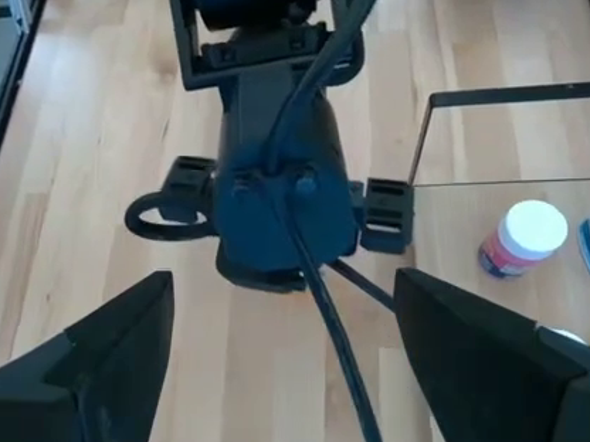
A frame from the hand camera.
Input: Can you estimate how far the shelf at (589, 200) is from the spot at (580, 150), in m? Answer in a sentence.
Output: The actual distance between the spot at (580, 150) and the shelf at (589, 200) is close to 0.090 meters.
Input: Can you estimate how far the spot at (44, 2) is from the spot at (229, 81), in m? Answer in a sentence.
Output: The actual distance between the spot at (229, 81) and the spot at (44, 2) is close to 0.633 meters.
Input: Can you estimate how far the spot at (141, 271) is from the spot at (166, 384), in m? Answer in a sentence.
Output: The actual distance between the spot at (166, 384) and the spot at (141, 271) is close to 0.121 meters.
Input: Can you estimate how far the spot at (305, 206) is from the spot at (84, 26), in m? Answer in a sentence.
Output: The actual distance between the spot at (84, 26) and the spot at (305, 206) is close to 0.600 meters.
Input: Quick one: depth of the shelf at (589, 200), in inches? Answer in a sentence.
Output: The shelf at (589, 200) lies at roughly 16.2 inches from the camera.
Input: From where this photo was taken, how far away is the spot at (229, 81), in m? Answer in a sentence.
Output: In camera coordinates, the spot at (229, 81) has a depth of 0.211 meters.
